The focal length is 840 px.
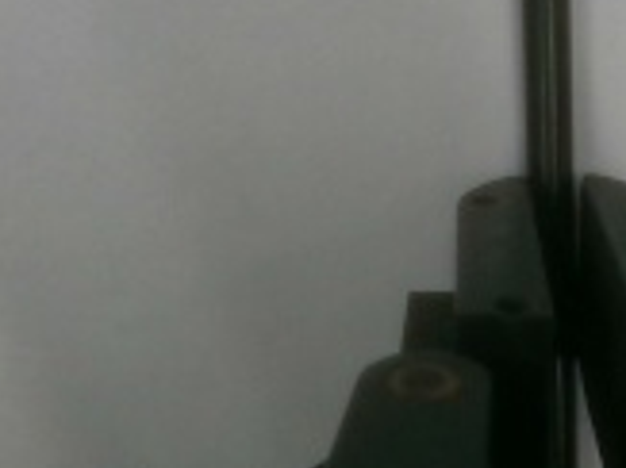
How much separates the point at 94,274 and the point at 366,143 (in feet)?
0.137

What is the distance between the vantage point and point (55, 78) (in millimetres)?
117

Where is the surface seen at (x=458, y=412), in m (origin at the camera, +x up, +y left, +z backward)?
(-0.014, -0.011, -0.063)

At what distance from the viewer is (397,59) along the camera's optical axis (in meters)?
0.108

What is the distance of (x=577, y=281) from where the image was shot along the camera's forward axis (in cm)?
9.2

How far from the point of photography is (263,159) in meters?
0.115

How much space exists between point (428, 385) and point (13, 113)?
0.251ft

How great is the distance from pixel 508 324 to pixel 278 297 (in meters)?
0.053

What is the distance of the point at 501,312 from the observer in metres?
0.071

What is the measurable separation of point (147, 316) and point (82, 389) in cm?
1.5

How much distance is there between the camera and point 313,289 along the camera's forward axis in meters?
0.118

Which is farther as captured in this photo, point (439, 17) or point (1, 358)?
point (1, 358)

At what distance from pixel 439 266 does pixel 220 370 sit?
0.112 feet

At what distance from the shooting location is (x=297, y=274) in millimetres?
117

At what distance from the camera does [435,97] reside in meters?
0.109

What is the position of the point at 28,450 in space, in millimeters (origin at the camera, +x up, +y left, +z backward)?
(-31, 39, -130)

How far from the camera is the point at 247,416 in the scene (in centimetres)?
12.3

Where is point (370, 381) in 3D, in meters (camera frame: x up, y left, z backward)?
(-0.012, -0.005, -0.068)
